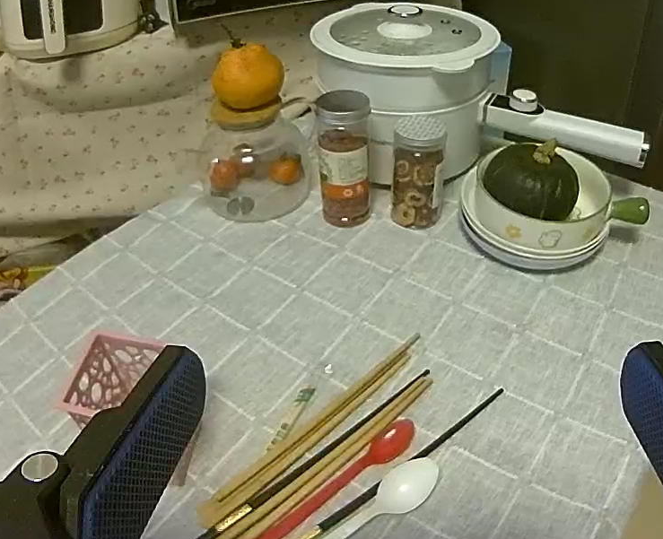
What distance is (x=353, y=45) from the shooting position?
605mm

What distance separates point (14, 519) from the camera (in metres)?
0.07

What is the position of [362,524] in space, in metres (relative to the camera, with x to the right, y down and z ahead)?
(0.017, 0.191, 0.383)

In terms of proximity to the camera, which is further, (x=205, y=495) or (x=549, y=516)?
(x=205, y=495)

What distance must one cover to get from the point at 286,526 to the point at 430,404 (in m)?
0.16

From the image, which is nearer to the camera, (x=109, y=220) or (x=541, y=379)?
(x=541, y=379)

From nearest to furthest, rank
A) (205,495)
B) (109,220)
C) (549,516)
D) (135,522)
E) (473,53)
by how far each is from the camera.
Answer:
(135,522) < (549,516) < (205,495) < (473,53) < (109,220)

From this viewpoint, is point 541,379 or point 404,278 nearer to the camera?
point 541,379

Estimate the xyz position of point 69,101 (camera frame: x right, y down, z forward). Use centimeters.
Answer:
(-40.4, -23.6, 74.2)

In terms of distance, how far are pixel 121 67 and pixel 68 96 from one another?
0.307 ft

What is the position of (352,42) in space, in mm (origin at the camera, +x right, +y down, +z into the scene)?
(20, -264, 609)

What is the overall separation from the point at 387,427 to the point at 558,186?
290mm

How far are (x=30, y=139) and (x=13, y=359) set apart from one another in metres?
0.40

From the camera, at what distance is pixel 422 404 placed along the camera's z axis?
18.09 inches

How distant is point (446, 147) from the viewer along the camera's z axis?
0.63m

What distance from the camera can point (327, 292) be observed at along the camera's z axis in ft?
1.84

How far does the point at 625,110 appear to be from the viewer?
2.438 ft

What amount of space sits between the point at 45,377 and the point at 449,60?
0.53 metres

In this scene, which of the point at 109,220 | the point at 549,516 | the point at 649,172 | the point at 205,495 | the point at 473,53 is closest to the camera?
the point at 549,516

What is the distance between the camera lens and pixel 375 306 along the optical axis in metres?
0.55

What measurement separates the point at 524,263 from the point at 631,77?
40.7 cm

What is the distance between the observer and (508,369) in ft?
1.56

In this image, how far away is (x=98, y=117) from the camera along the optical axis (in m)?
0.78
